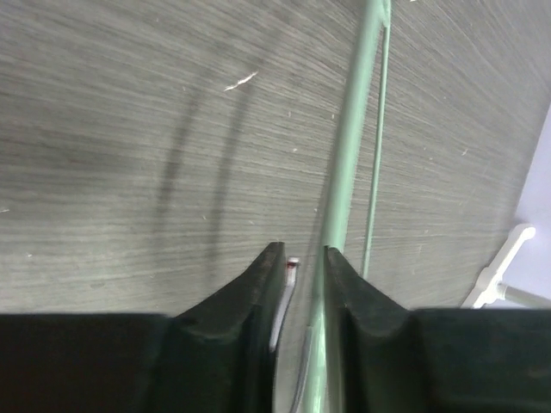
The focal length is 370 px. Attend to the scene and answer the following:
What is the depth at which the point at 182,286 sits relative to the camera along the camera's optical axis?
22.1 cm

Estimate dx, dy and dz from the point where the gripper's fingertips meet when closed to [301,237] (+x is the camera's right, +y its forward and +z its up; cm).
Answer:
(1.0, 13.0, -0.5)

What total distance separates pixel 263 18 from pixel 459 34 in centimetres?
24.8

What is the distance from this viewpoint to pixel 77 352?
3.3 cm

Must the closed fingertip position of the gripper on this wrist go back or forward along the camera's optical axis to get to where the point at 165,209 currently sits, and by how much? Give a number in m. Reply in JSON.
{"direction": "forward", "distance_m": 0.052}

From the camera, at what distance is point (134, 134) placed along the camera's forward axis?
18.0 centimetres

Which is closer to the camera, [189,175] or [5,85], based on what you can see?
[5,85]

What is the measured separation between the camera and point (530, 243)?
27.23 inches

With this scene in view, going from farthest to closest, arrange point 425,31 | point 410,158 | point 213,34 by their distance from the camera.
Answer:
point 410,158 > point 425,31 > point 213,34

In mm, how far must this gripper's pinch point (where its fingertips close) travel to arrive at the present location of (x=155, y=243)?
90

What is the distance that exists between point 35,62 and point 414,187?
0.329m

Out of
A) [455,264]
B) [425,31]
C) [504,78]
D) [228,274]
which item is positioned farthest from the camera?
[455,264]

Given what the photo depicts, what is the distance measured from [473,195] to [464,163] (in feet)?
0.250

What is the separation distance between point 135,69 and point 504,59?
0.459 metres

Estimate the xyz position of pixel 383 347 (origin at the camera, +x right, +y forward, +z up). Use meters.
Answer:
(0.013, 0.043, -0.017)

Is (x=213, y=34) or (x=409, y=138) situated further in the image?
(x=409, y=138)

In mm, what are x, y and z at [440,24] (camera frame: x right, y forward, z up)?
(150, 325, 166)

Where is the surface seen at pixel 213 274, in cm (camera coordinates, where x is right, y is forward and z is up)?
(-3.8, 23.3, -4.2)

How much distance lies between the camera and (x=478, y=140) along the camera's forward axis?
45.7 centimetres

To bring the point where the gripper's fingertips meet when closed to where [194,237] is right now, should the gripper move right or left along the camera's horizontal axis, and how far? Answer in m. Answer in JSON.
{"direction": "left", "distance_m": 0.056}

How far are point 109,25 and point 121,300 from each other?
13.1cm

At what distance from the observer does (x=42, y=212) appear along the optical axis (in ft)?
0.538

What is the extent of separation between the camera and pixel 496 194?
56.5cm

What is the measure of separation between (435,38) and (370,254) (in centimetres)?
20.8

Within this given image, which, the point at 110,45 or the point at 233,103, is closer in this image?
the point at 110,45

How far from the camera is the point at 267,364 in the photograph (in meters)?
0.105

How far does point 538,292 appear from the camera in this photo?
2.223ft
